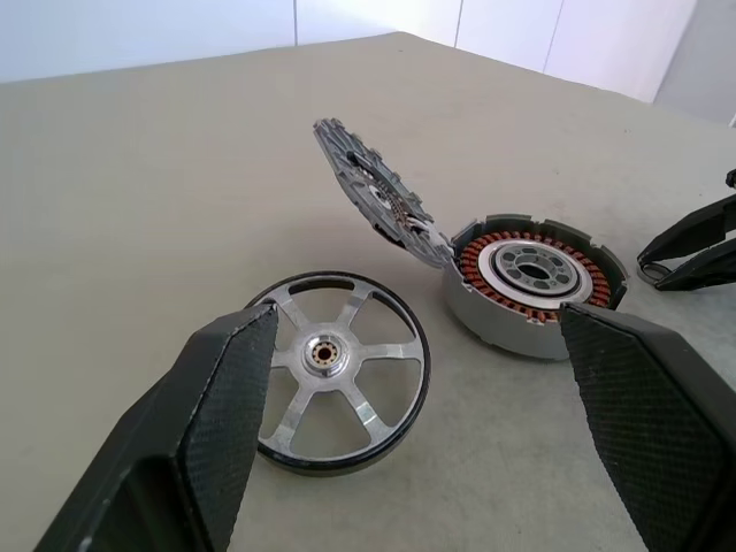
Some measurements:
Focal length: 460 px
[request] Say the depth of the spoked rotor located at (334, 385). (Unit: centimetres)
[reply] about 17.3 centimetres
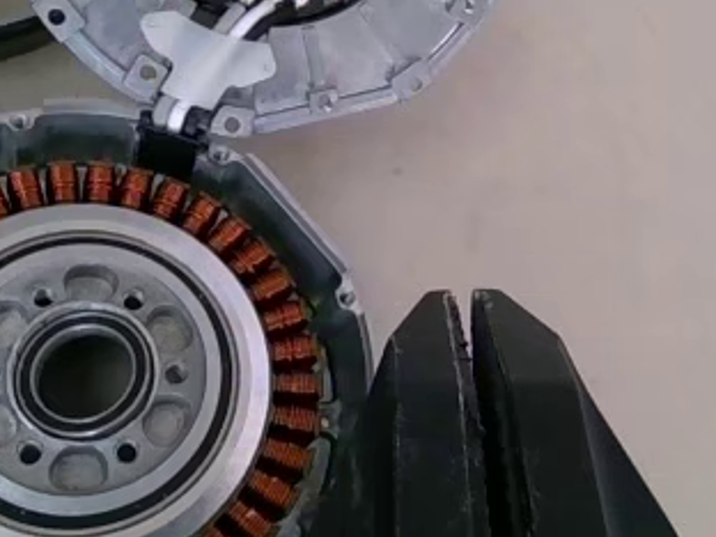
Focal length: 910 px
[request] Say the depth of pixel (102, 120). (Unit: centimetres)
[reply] about 15.6 centimetres
